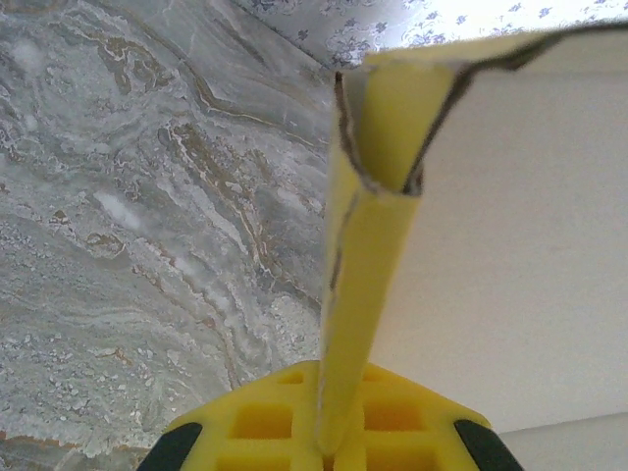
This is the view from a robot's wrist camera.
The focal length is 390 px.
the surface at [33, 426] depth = 20 centimetres
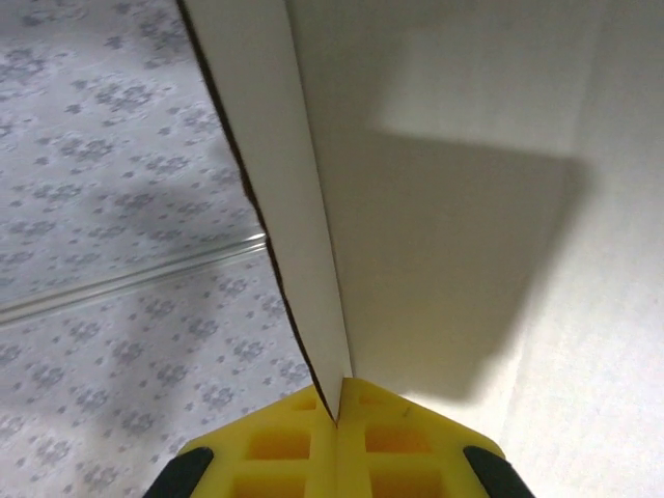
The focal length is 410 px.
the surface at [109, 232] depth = 59 centimetres
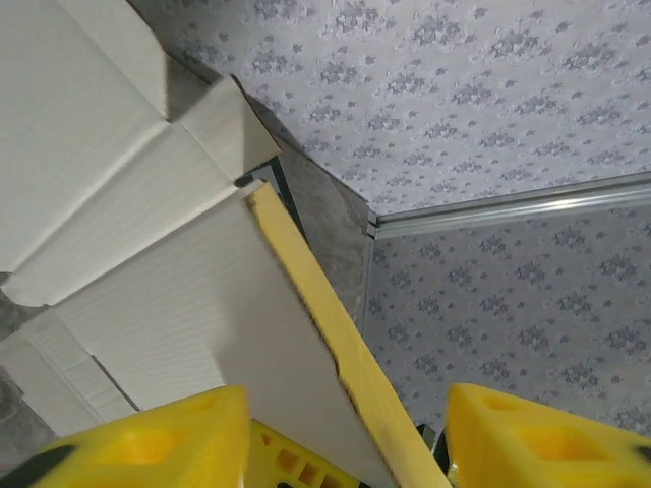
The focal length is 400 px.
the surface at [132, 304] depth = 20 centimetres
